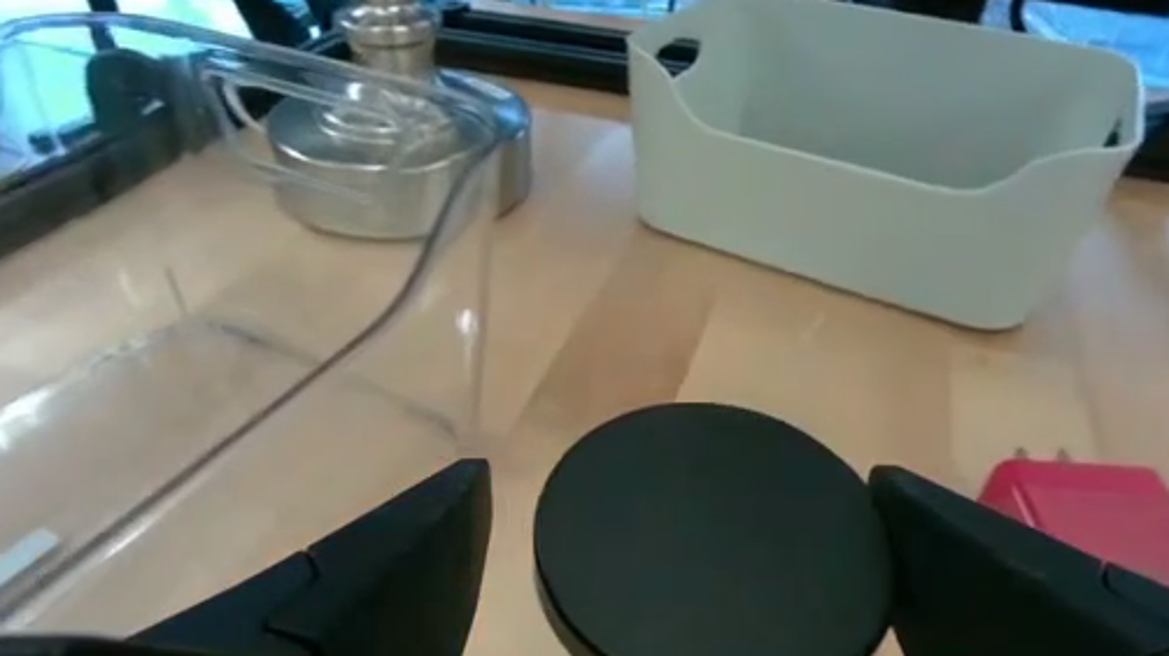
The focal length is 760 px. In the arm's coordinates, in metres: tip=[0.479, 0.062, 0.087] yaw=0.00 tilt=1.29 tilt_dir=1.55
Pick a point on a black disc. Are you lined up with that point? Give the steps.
Black disc: pixel (716, 580)
Where the gripper would land, going straight down: (675, 494)
Error right in the picture ≈ 0.002 m
Error up in the picture ≈ -0.020 m
Picture right, in the arm's axes = (cos(yaw), sin(yaw)) = (cos(0.00), sin(0.00)) = (1.000, 0.000)
Picture up, in the arm's axes = (-sin(yaw), cos(yaw)) = (0.000, 1.000)
Move = error right × picture right + error up × picture up = 0.002 × (1.000, 0.000) + (-0.020) × (0.000, 1.000) = (0.002, -0.020) m
Target = tip + move = (0.479, 0.062) + (0.002, -0.020) = (0.481, 0.042) m
Distance to move = √(0.002² + (-0.020)²) = 0.02010 m
Lined up (within 0.02 m)? 0.02010 ≥ 0.02, so no
